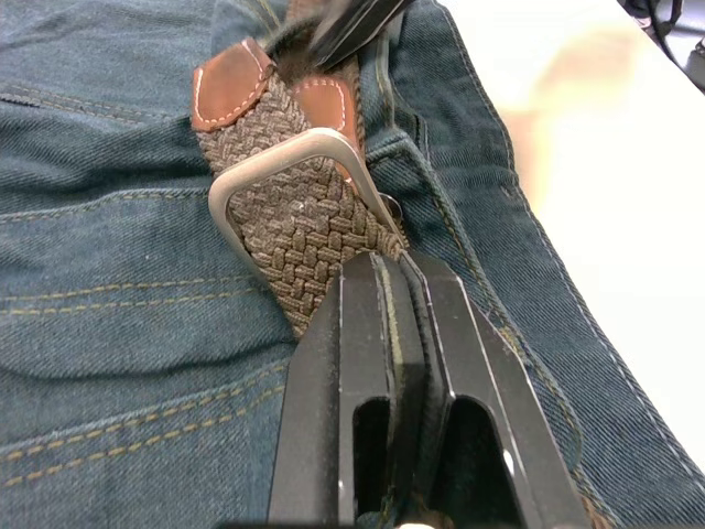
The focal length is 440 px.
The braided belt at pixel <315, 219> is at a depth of four inches.
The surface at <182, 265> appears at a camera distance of five inches.
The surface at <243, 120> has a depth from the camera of four inches.
